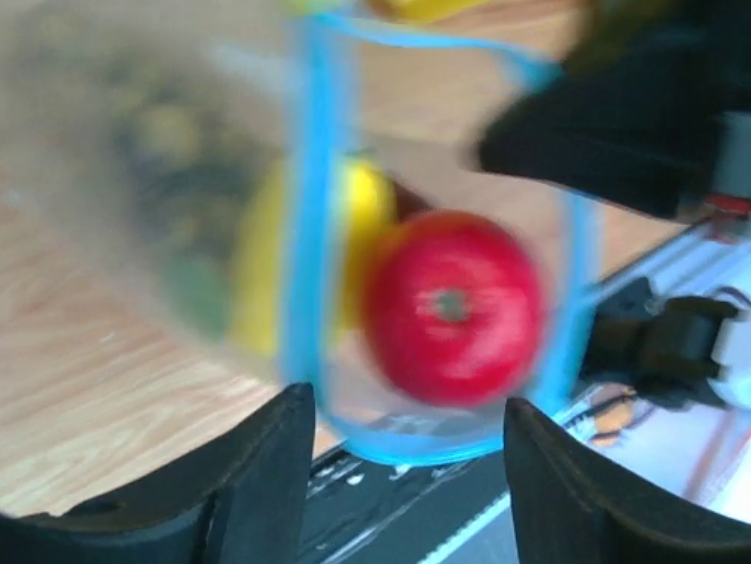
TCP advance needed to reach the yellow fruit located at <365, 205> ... 4.7 inches
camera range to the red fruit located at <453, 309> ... 8.7 inches
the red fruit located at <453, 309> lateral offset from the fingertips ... right: 0.6 inches
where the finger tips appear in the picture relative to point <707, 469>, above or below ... above
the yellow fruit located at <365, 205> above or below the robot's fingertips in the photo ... above
